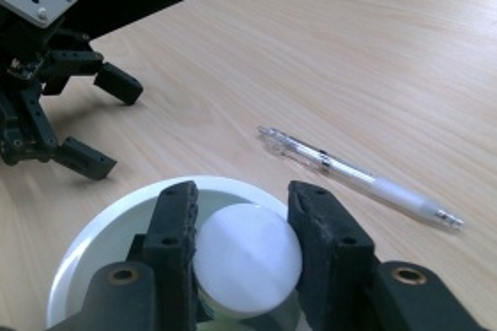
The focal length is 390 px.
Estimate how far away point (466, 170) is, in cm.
24.5
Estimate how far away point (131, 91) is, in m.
0.347
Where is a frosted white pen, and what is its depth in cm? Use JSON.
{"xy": [282, 144], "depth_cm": 28.0}
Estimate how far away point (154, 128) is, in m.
0.332
